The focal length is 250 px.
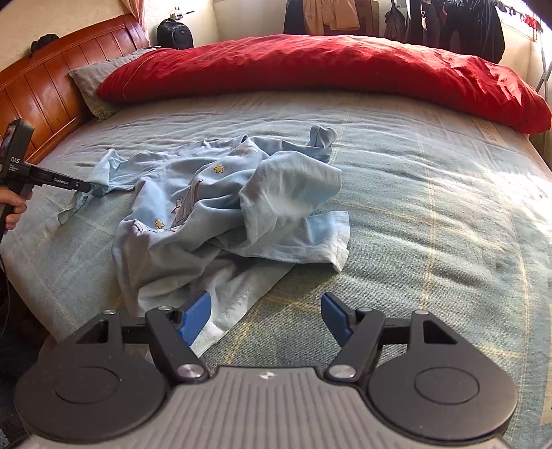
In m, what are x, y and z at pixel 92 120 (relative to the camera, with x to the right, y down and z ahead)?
(-0.932, -0.628, 1.038)

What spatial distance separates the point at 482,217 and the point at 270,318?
331mm

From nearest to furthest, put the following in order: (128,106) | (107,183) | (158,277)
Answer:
(158,277)
(107,183)
(128,106)

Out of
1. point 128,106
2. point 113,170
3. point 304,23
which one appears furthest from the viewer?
point 304,23

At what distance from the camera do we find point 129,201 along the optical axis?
16.24 inches

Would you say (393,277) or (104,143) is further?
(104,143)

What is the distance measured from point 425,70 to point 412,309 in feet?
2.184

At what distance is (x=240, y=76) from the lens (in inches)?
27.24

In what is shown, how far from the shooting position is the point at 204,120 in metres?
0.626

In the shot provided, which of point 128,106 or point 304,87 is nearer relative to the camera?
point 304,87

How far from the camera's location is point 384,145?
0.414m

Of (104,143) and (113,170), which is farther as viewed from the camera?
(104,143)

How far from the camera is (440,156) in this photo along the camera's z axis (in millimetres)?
380

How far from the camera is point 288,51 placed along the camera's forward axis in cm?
64.5

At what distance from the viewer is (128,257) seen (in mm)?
274

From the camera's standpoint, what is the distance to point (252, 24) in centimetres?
187.5

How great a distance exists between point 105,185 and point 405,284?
20.17 inches

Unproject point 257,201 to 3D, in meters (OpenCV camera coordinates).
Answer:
(-0.008, -0.031, 0.223)

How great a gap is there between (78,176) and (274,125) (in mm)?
528

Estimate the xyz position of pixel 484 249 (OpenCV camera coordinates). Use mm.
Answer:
(281, 16, 243)

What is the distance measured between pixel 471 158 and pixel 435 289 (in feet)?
1.146

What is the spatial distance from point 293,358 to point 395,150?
1.259 feet

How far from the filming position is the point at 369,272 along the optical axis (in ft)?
0.826
